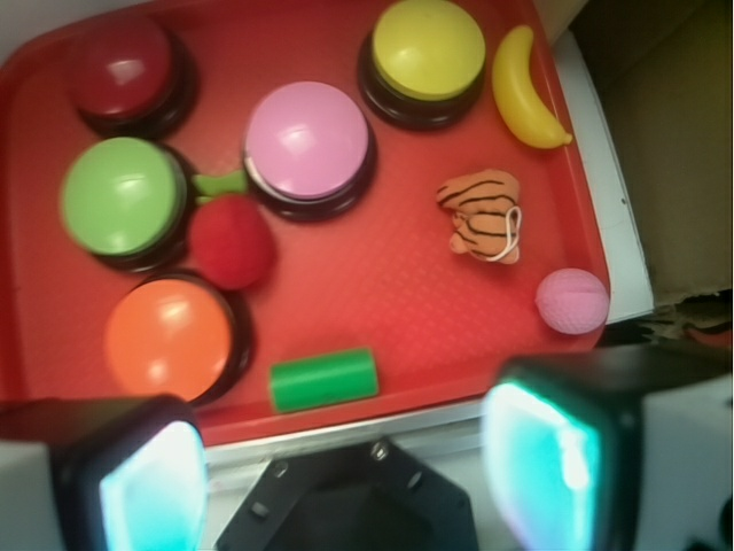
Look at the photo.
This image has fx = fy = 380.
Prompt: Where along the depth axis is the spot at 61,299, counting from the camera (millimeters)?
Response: 262 mm

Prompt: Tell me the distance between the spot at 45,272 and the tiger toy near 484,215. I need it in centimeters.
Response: 31.2 cm

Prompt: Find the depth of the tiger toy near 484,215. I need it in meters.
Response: 0.238 m

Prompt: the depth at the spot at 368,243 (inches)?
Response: 10.4 in

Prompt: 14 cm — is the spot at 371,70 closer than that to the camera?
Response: No

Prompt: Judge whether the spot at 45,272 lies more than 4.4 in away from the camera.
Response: Yes

